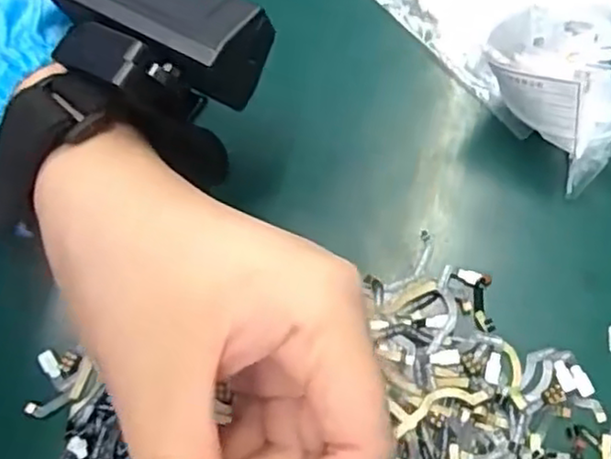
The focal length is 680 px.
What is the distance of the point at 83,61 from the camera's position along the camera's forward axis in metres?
0.206

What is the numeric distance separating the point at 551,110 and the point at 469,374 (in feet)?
0.333

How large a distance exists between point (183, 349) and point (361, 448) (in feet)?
0.164

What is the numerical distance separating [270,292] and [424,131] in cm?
14.1

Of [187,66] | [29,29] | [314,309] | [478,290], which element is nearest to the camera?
[314,309]

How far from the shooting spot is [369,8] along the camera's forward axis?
1.023 feet

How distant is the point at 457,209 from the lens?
0.910 ft

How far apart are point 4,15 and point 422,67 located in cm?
16.5

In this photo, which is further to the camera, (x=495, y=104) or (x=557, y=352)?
(x=495, y=104)

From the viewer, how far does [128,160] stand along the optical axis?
0.687 ft

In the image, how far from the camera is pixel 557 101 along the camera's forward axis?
23.4cm

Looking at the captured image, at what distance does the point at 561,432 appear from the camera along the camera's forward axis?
24.2cm

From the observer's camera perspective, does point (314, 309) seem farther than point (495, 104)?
No

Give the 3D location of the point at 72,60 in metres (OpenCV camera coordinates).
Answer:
(-0.069, -0.051, 0.209)

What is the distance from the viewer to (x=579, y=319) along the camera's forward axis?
0.256 m

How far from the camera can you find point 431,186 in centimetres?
28.1

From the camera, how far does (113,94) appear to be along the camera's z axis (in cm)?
20.7

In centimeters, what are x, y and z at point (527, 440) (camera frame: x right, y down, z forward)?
(7.9, 7.5, 24.1)

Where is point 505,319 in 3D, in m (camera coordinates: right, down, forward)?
(0.077, 0.035, 0.259)

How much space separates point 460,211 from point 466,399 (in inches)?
3.00

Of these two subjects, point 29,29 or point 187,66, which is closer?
point 187,66

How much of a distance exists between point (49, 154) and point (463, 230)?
0.157 metres

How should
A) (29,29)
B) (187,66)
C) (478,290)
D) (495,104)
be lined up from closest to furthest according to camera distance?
1. (187,66)
2. (29,29)
3. (478,290)
4. (495,104)
